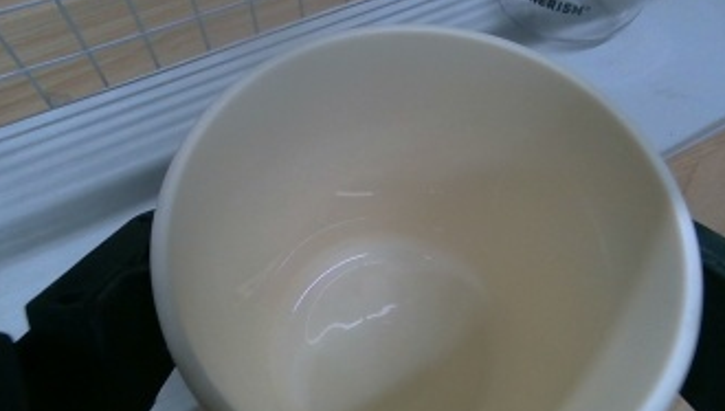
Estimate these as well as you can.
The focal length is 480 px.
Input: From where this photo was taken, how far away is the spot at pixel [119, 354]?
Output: About 2.7 in.
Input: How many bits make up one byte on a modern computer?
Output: Eight bits
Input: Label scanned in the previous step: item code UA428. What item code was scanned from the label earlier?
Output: UA428
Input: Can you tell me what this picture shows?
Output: A cream-coloured round container seen from above, with black gripper parts on either side, resting near a white ridged surface and a wire grid.
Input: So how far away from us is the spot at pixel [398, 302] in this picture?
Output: It's 4.8 in away.
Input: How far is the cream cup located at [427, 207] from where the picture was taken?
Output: That's 4.7 in.
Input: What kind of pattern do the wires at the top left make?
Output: A grid of crossing lines
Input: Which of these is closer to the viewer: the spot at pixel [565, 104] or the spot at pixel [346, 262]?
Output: the spot at pixel [565, 104]
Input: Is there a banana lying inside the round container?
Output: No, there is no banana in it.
